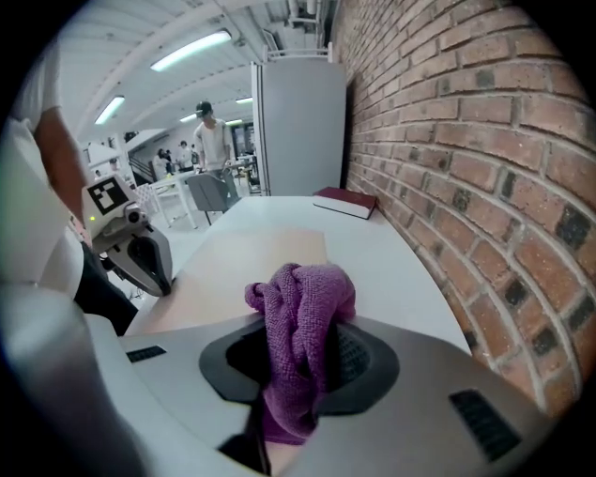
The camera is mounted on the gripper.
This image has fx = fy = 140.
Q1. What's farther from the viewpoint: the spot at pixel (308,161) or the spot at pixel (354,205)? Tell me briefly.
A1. It's the spot at pixel (308,161).

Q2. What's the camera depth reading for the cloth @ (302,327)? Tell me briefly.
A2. Somewhere near 6.9 centimeters.

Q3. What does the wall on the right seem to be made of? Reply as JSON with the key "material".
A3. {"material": "brick"}

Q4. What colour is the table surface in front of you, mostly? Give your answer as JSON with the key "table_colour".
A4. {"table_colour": "white"}

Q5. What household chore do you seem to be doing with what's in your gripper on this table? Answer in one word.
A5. Wiping

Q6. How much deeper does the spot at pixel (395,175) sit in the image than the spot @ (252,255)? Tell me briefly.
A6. It's 17.4 centimeters deeper.

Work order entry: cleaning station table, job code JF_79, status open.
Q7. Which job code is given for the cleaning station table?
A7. The job code for the cleaning station table is JF_79.

